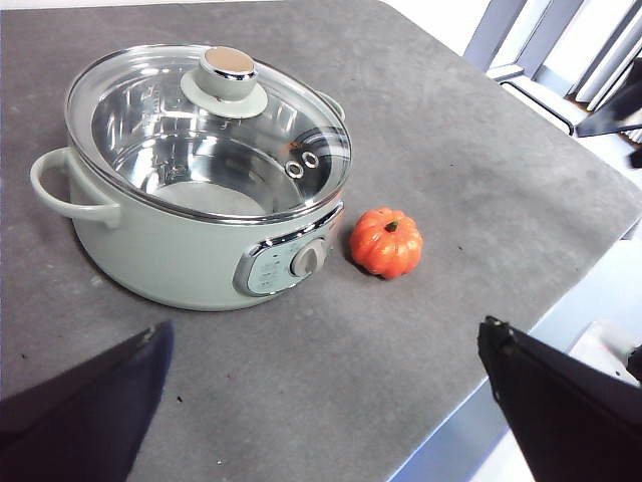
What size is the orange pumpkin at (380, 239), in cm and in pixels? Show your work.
Physical size ≈ 8.0 cm
Opposite edges: (355, 226), (420, 259)
Apparent size = √((420 − 355)² + (259 − 226)²) = 73 px
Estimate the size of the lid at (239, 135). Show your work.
Physical size ≈ 23.6 cm
Opposite edges: (66, 121), (349, 145)
Apparent size = √((349 − 66)² + (145 − 121)²) = 284 px
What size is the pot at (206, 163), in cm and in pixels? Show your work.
Physical size ≈ 23.3 cm
Opposite edges: (65, 113), (332, 241)
Apparent size = √((332 − 65)² + (241 − 113)²) = 296 px
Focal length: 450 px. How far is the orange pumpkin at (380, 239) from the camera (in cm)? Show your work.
Depth = focal length × physical size ÷ apparent size = 450 × 8.0 ÷ 73 = 49.3 cm
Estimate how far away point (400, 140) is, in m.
0.73
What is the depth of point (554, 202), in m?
0.74
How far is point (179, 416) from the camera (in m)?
0.36
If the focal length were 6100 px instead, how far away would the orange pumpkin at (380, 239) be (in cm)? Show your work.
Depth = focal length × physical size ÷ apparent size = 6100 × 8.0 ÷ 73 = 668.5 cm
